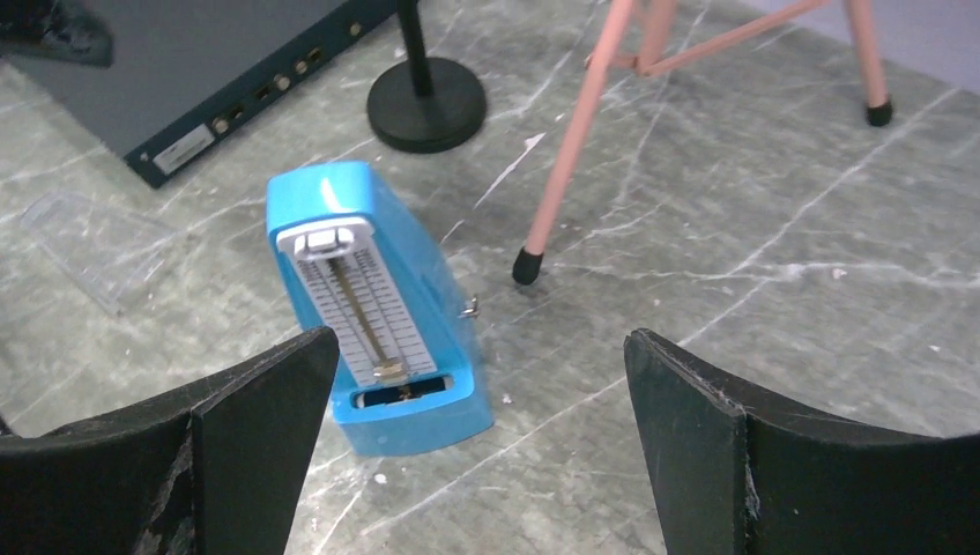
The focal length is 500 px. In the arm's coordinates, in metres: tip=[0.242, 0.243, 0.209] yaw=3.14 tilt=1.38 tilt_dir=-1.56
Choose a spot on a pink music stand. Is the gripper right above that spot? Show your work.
Pink music stand: at (647, 63)
Where the gripper would land: (507, 455)
Offset right in the picture ≈ 0.120 m
Offset up in the picture ≈ 0.299 m
Picture right, in the arm's axes = (cos(yaw), sin(yaw)) = (cos(3.14), sin(3.14)) = (-1.000, 0.002)
Picture up, in the arm's axes = (-sin(yaw), cos(yaw)) = (-0.002, -1.000)
Move = offset right · picture right + offset up · picture up = 0.120 · (-1.000, 0.002) + 0.299 · (-0.002, -1.000) = (-0.121, -0.299) m
New position = tip + move = (0.242, 0.243) + (-0.121, -0.299) = (0.121, -0.056) m
Length of the move = √((-0.121)² + (-0.299)²) = 0.323 m
Lined up (within 0.02 m)? 0.323 ≥ 0.02, so no
